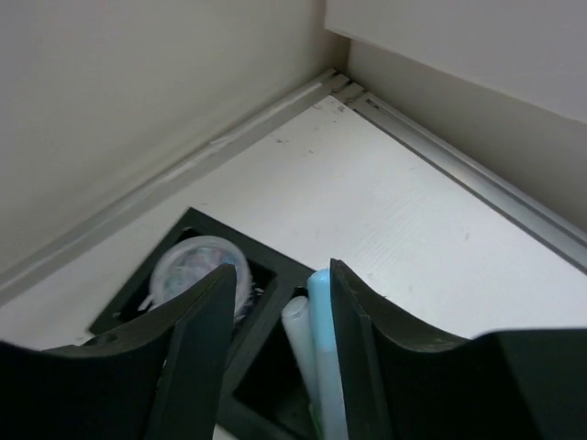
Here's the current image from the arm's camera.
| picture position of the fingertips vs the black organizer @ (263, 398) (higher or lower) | higher |
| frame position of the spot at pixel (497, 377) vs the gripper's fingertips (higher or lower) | lower |
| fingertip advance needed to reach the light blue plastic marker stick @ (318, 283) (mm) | 23 |
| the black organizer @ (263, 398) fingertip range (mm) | 97 |
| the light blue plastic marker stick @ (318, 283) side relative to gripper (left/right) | right |
